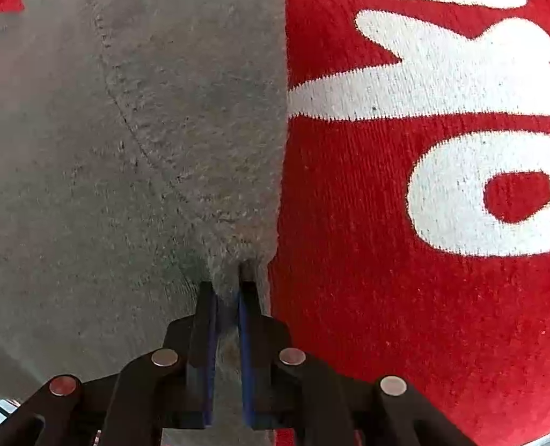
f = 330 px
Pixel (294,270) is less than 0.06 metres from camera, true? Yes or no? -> no
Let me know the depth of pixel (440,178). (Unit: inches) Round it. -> 5 inches
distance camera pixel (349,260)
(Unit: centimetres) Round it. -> 14 centimetres
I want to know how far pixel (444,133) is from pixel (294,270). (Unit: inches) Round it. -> 4 inches
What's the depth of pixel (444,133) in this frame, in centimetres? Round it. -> 13 centimetres
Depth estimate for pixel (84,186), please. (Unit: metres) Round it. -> 0.12 metres
